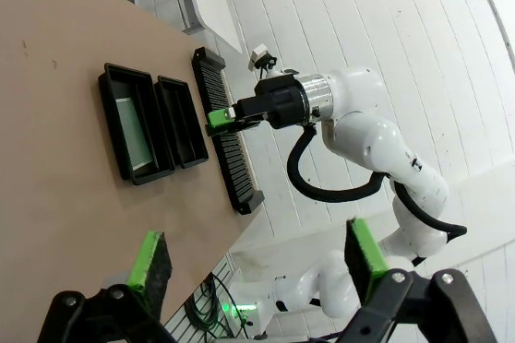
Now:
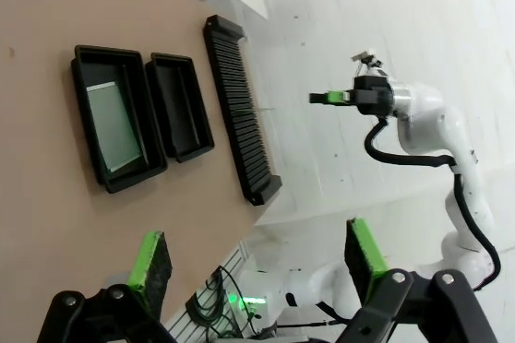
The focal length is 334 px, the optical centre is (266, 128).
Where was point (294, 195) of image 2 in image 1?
[272, 220]
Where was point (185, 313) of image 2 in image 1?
[185, 317]
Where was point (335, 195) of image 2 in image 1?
[311, 217]
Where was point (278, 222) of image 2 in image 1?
[257, 247]
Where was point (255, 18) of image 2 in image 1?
[231, 52]
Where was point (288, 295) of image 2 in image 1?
[277, 302]
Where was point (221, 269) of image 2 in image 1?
[213, 277]
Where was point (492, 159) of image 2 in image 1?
[459, 173]
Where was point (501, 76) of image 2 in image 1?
[462, 95]
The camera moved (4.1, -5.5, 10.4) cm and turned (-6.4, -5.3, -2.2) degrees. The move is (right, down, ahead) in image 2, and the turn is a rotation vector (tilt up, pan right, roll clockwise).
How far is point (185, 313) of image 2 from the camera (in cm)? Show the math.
Same point in image 1: (185, 317)
Lens distortion: too large to triangulate
Estimated depth ≈ 68.2 cm
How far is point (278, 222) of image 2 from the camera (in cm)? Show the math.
Same point in image 1: (257, 247)
Lens distortion: too large to triangulate
Estimated depth ≈ 205.7 cm
